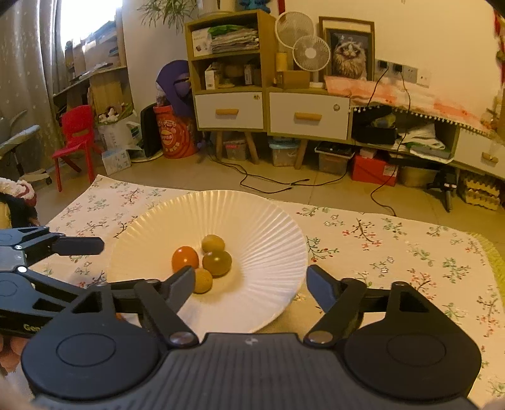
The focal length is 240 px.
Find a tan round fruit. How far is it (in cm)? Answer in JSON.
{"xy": [202, 275], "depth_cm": 22.4}
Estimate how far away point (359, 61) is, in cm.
91.0
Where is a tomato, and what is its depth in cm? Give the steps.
Pixel: (185, 256)
Edges: (171, 260), (198, 255)
Apparent span = √((198 − 171)² + (260 − 255)²) = 27 px
True span ≈ 2.9 cm
Depth = focal length × true span / apparent span = 240 × 2.9 / 27 = 25.8 cm
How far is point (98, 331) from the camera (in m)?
0.050
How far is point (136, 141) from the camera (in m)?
1.490
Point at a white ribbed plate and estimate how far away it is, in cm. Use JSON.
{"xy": [265, 244], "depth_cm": 26.2}
